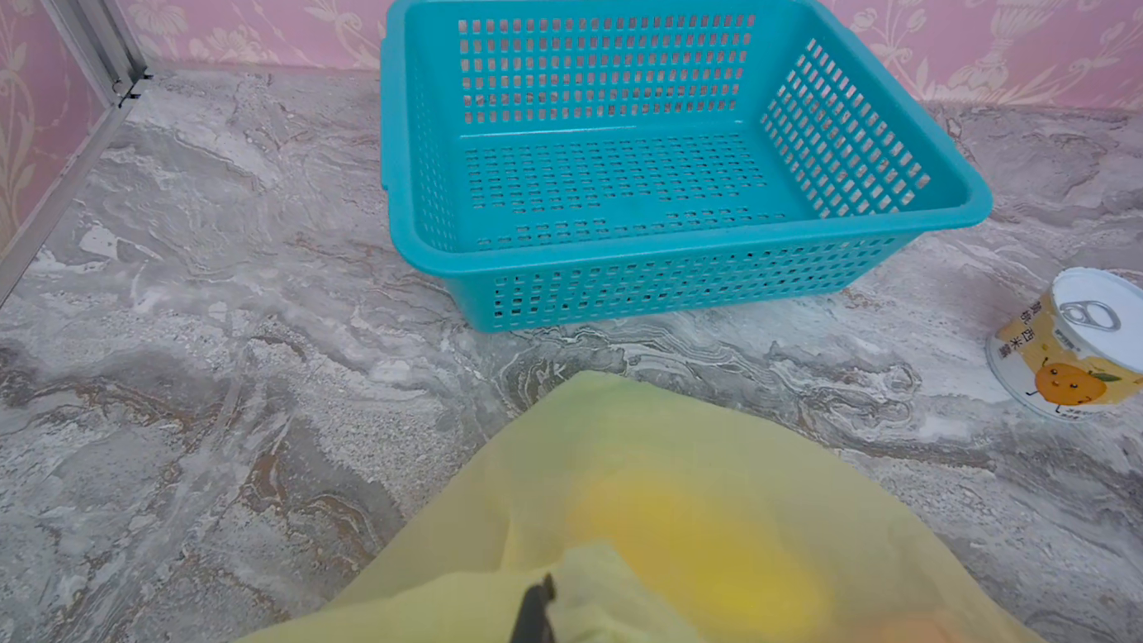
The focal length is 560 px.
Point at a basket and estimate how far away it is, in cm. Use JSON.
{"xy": [643, 150], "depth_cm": 49.4}
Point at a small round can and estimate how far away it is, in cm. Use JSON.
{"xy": [1095, 340], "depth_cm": 33.0}
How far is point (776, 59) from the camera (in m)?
0.488
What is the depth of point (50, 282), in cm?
36.7
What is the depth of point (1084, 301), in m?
0.350
